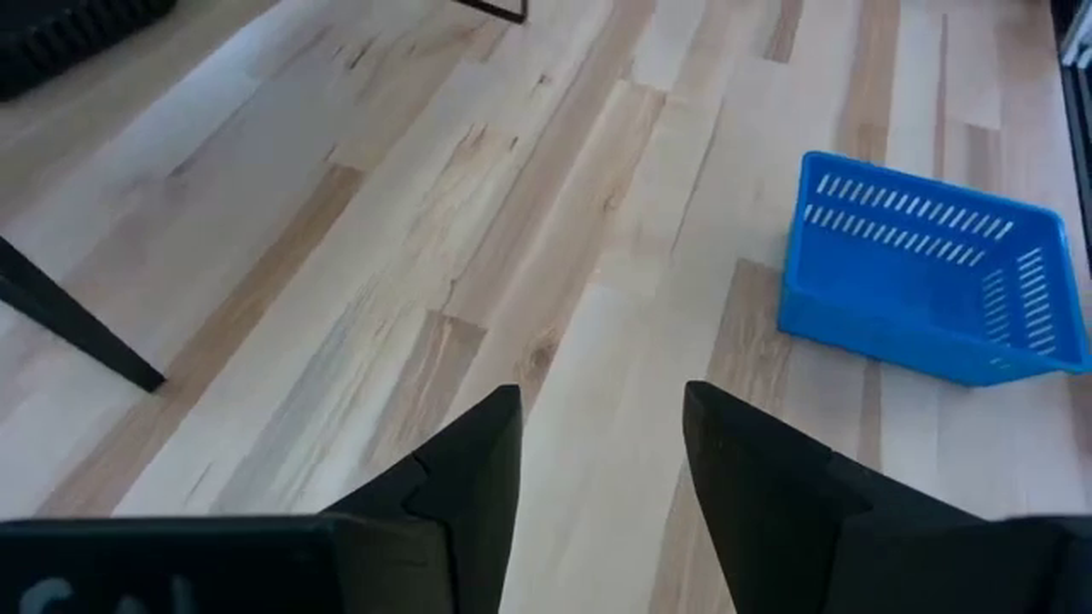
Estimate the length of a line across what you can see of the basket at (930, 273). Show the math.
True size ≈ 11.9 cm
Edge pixels: (919, 371), (966, 188)
Size in pixels = sqrt((966 - 919)^2 + (371 - 188)^2) = 189 px
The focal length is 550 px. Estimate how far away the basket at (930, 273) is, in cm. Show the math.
Distance from the camera = focal length * true size / size in pixels = 550 * 11.9 / 189 = 34.6 cm
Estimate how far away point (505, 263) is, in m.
0.366
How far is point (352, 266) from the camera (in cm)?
36.0
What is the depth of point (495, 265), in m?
0.365
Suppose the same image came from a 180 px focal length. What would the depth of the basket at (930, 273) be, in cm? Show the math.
Distance from the camera = focal length * true size / size in pixels = 180 * 11.9 / 189 = 11.3 cm
